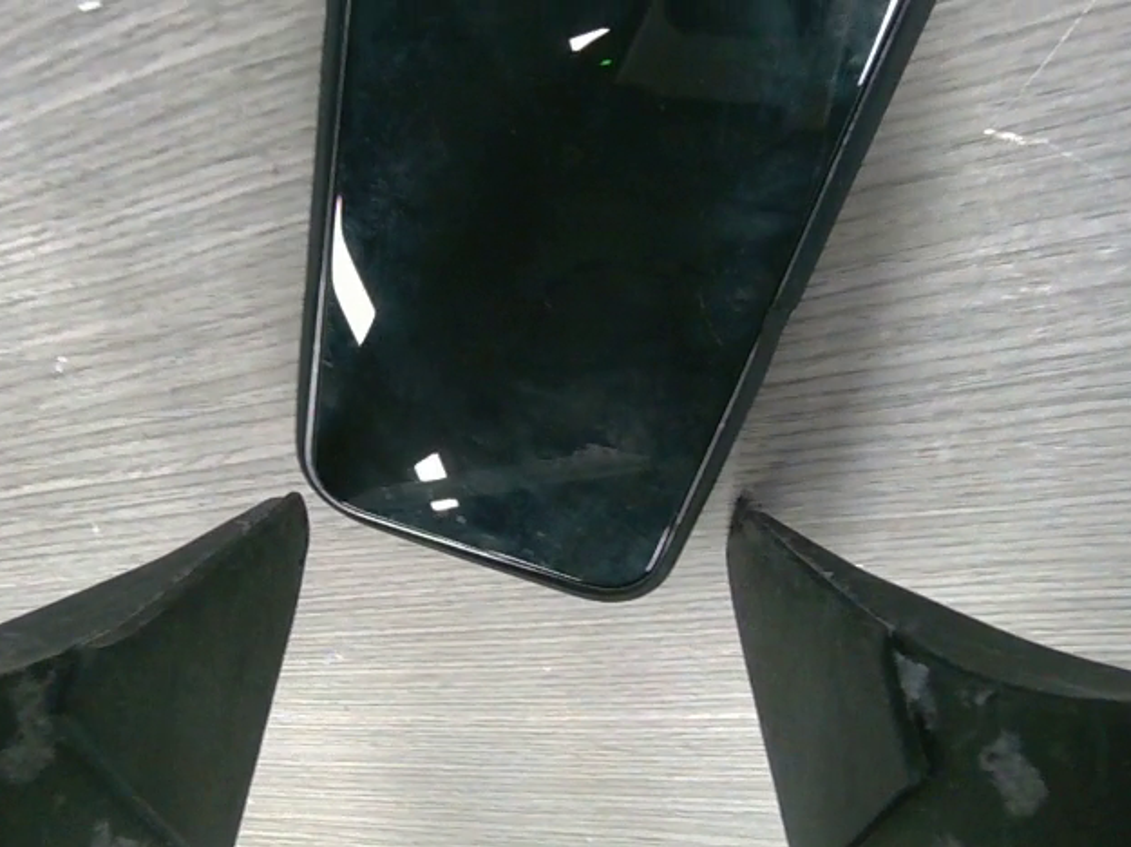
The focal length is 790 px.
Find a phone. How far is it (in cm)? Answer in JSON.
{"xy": [589, 158], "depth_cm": 11.3}
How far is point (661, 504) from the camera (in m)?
0.140
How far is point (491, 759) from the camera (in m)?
0.211
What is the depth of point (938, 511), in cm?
14.2
